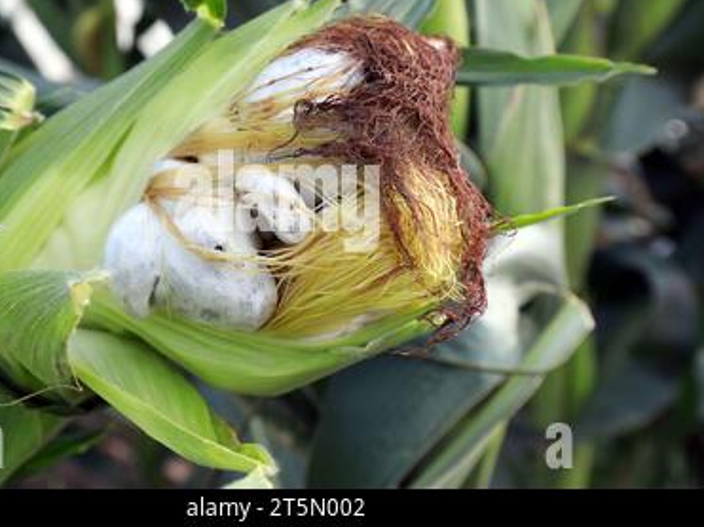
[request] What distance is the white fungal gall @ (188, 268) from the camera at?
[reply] 0.516 m
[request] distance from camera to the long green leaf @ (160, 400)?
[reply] 0.550 m
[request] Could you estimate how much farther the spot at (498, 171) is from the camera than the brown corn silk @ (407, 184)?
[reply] 0.210 m
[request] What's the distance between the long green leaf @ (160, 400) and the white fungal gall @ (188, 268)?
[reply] 0.053 m
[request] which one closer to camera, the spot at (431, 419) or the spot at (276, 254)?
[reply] The spot at (276, 254)
